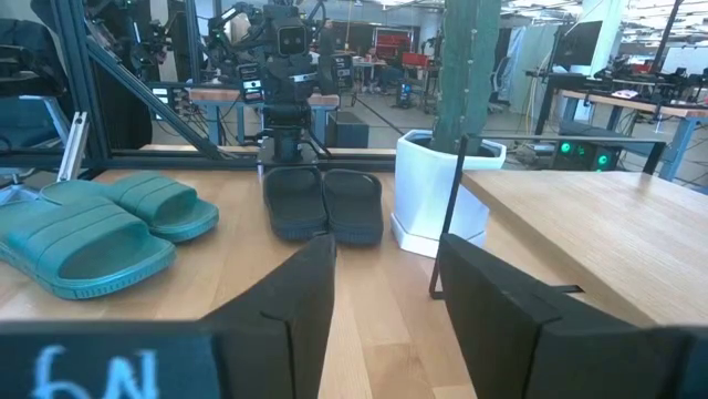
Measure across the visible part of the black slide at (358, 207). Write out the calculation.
True size: about 8.2 cm
Endpoints: (325, 207), (381, 207)
Apparent size = 381 - 325 = 56 px
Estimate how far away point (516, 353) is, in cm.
6.7
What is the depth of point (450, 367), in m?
0.30
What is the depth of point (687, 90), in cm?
282.7
